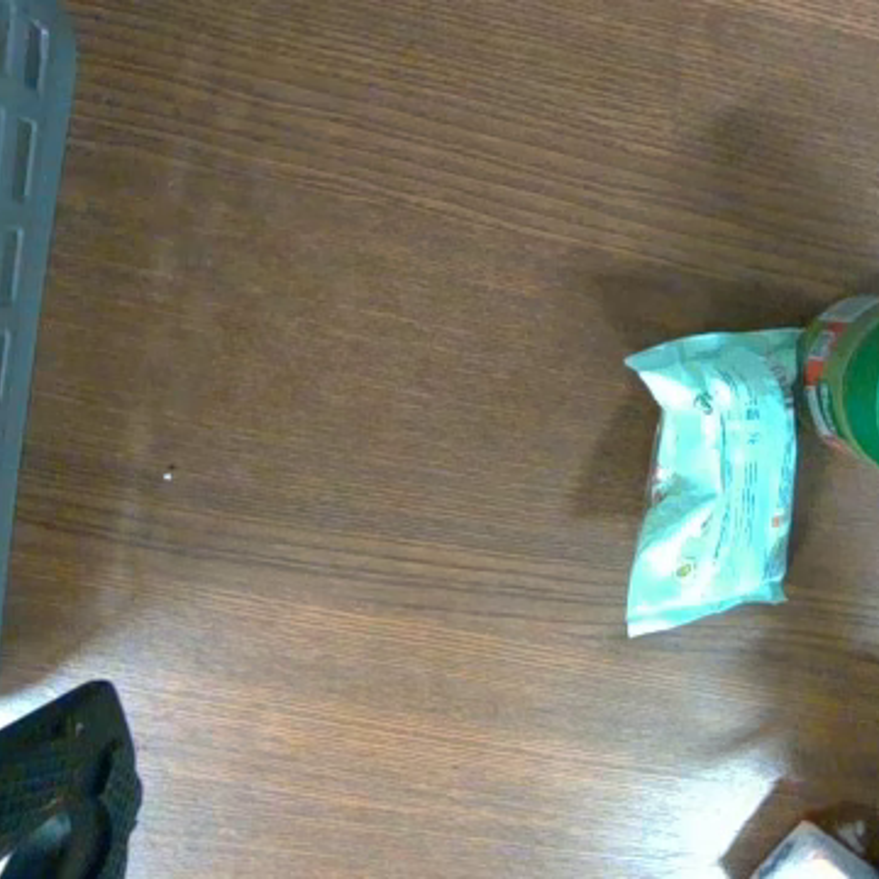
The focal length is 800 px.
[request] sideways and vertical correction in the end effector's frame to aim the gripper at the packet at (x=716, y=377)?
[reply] Right by 71 mm, down by 37 mm.
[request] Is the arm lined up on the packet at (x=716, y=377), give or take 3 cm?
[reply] No.
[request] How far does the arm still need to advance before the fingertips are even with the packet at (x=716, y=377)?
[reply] Around 207 mm.
